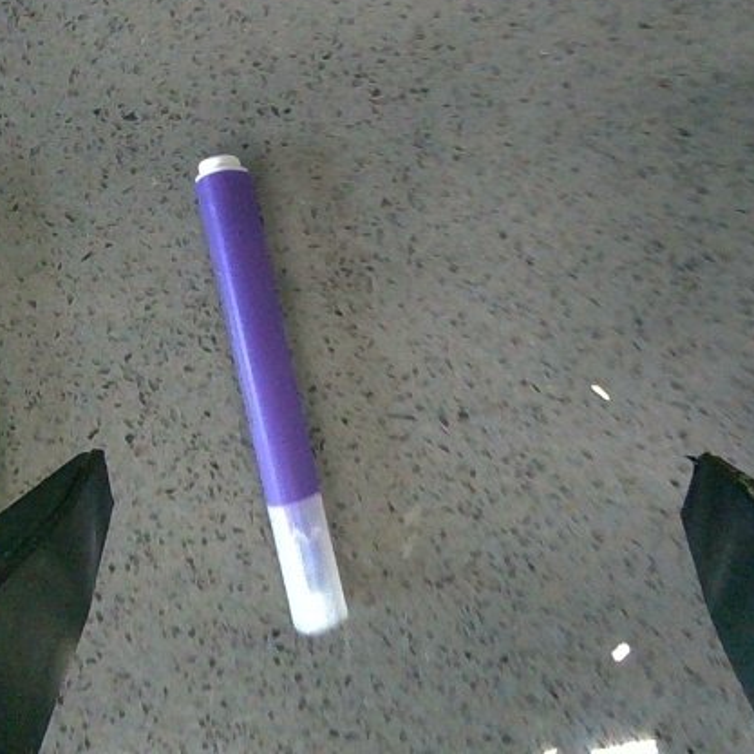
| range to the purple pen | 0.194 m |
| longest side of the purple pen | 0.132 m |
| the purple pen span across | 0.014 m |
